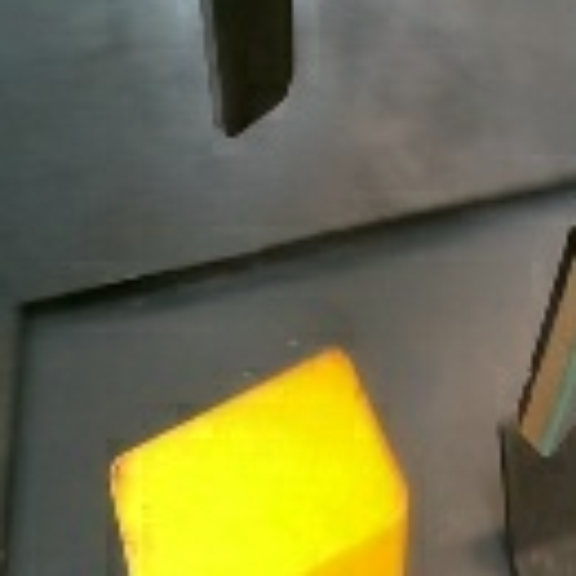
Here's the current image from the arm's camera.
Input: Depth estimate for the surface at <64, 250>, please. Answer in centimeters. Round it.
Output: about 36 cm
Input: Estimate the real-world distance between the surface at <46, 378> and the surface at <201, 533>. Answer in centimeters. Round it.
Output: about 24 cm
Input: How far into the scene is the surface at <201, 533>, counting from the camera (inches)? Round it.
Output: about 5 in
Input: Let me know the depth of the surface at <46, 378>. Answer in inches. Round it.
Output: about 13 in
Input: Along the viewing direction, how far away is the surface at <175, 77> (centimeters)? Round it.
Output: about 35 cm
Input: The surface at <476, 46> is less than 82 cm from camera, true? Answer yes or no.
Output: yes
